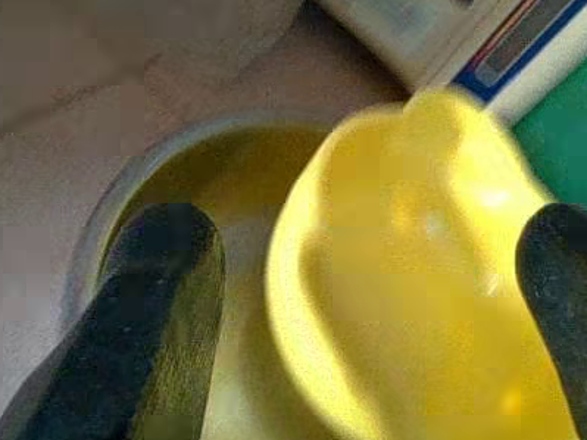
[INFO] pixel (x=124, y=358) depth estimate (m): 0.065
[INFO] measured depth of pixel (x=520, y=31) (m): 0.223
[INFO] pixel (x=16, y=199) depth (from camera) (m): 0.176
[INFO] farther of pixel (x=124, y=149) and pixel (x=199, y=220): pixel (x=124, y=149)
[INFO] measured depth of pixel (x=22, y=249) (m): 0.169
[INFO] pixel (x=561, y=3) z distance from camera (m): 0.210
